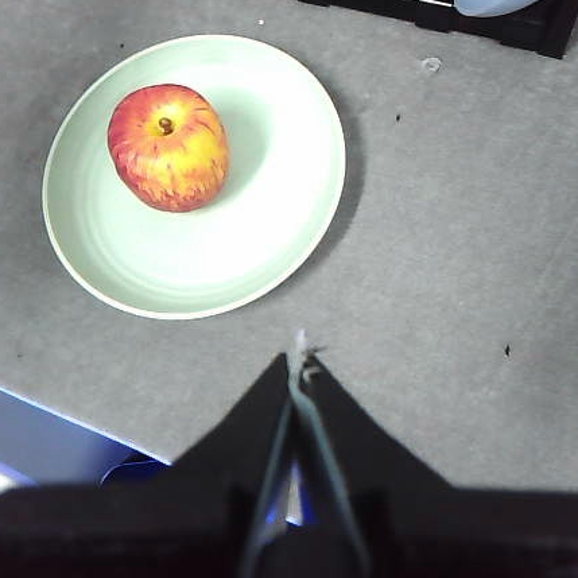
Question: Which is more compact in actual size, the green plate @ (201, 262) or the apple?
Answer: The apple.

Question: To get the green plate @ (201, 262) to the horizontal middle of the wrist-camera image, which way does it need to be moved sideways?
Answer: Right.

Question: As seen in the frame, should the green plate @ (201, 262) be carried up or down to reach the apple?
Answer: Up.

